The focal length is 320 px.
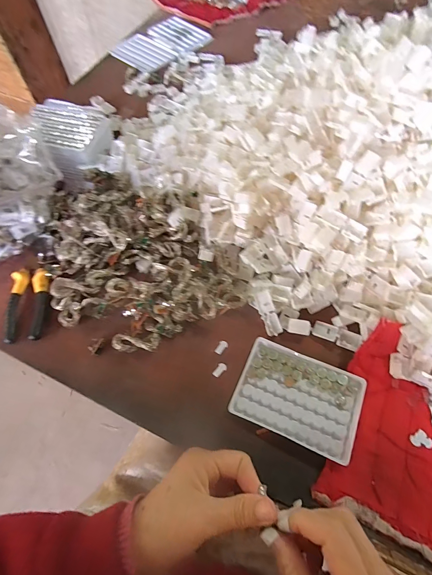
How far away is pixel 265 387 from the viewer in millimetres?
361

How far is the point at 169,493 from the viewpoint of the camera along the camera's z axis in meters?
0.24

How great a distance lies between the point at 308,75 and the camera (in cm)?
46.0

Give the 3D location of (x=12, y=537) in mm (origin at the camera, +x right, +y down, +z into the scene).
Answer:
(-149, 183, 233)

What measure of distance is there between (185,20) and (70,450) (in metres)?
1.23

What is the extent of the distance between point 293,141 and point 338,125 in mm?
58

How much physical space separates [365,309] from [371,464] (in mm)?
167

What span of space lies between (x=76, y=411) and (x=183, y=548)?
94.6cm

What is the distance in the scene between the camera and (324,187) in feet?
1.35

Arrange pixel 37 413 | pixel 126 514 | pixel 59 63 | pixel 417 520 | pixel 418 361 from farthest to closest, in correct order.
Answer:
pixel 59 63 > pixel 37 413 > pixel 418 361 > pixel 417 520 > pixel 126 514

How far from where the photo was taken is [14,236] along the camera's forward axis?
39.8 centimetres

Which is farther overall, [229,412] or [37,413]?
[37,413]

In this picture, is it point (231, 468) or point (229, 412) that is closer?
point (231, 468)

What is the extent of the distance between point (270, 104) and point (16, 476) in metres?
1.16

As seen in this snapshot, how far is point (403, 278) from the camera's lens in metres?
0.37

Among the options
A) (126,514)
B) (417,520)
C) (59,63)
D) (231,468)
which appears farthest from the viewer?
(59,63)

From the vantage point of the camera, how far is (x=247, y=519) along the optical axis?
23.1 centimetres

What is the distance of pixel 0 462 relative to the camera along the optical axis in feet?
3.15

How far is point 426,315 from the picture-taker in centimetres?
34.6

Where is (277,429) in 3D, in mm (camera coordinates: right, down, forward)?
(65, 152, 339)

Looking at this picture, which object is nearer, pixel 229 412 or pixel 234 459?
pixel 234 459

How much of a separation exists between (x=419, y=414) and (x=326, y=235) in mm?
224

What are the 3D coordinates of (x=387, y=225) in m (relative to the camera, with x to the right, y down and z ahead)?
(0.207, -0.074, 0.383)
